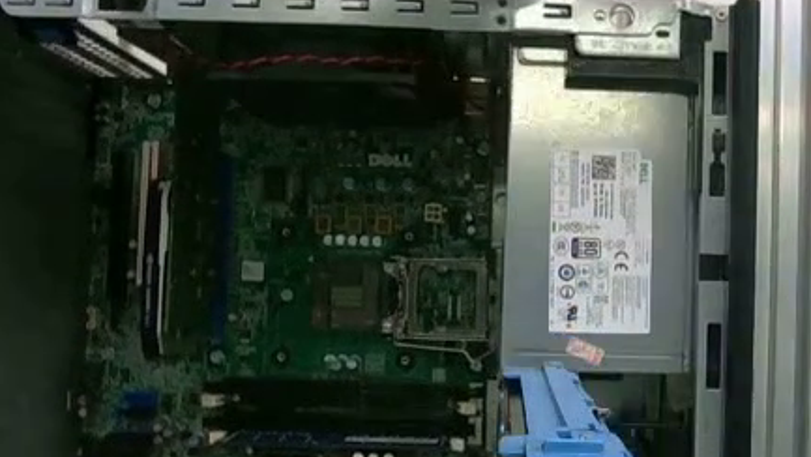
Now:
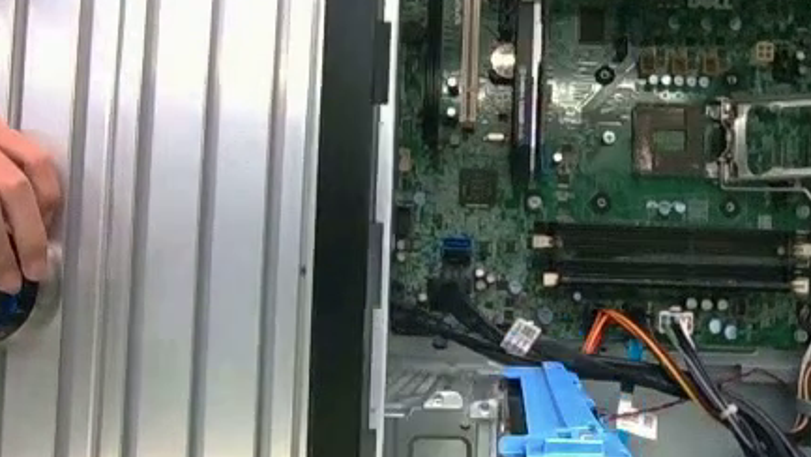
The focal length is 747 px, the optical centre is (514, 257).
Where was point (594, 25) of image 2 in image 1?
[277, 184]
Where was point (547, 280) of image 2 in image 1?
[213, 437]
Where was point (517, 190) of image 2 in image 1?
[201, 344]
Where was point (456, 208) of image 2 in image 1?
[142, 362]
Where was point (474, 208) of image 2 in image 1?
[161, 362]
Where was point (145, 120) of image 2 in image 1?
out of view
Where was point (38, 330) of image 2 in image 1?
out of view
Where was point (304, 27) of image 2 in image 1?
hidden
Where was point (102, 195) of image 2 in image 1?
out of view
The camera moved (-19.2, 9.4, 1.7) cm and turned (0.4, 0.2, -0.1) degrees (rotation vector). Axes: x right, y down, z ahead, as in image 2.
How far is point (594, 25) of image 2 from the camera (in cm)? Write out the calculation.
Same point in image 1: (277, 184)
Lens distortion: small
Corrected for the turn = (277, 184) rotated by (-0.4, -0.2, 0.1) degrees = (274, 189)
Disparity in x = 274 - 594 = -320 px
Pixels from centre = 274 - 514 = -240 px
Depth = (focal length * move right - pixels from centre * move ahead) / disparity = (747 * (-19.2) - (-240) * 1.7) / (-320) = (-14342.4 - (-408)) / (-320) = -13934.4 / (-320) = 43.5 cm
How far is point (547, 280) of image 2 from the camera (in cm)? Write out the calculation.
Same point in image 1: (213, 437)
Lens distortion: small
Corrected for the turn = (213, 437) rotated by (-0.4, -0.2, 0.1) degrees = (209, 442)
Disparity in x = 209 - 547 = -338 px
Pixels from centre = 209 - 514 = -305 px
Depth = (focal length * move right - pixels from centre * move ahead) / disparity = (747 * (-19.2) - (-305) * 1.7) / (-338) = (-14342.4 - (-518.5)) / (-338) = -13823.9 / (-338) = 40.9 cm
